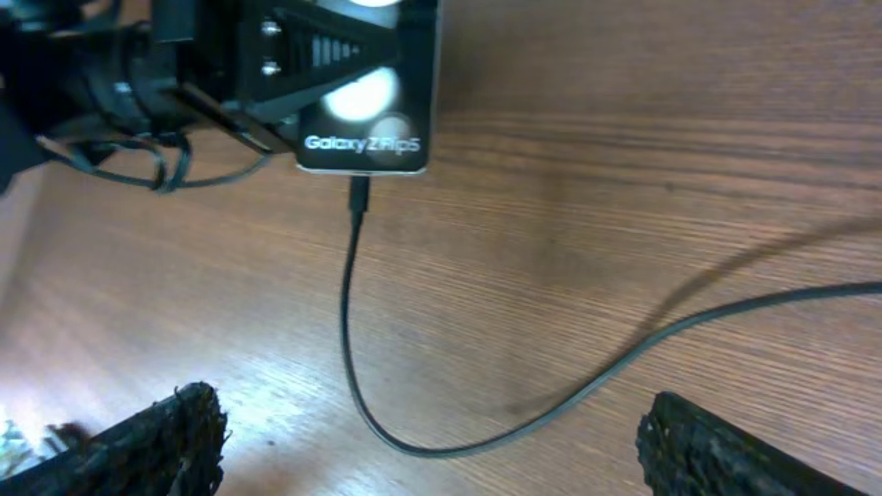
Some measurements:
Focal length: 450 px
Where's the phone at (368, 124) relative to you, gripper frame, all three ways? 3.6 centimetres left, 3.3 centimetres up, 16.0 centimetres forward
